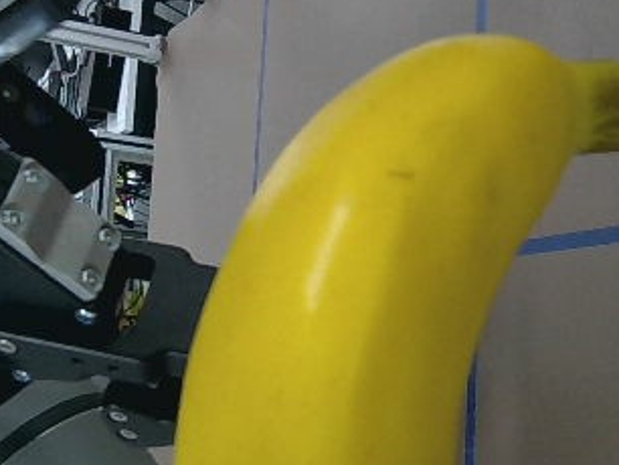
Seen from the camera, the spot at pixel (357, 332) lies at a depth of 10cm.
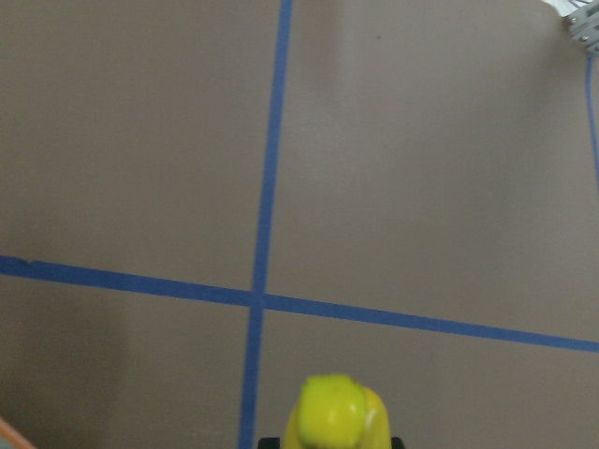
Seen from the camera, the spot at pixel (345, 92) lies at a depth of 36cm.
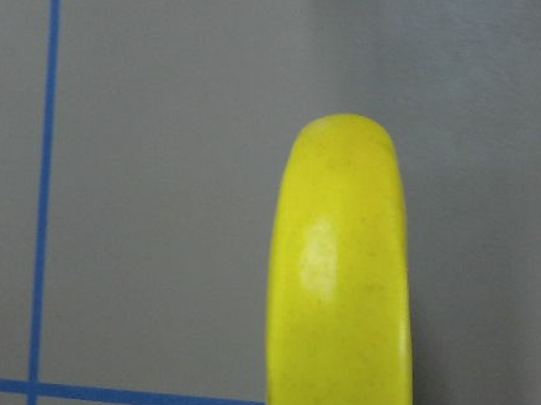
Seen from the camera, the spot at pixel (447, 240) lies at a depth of 36cm.
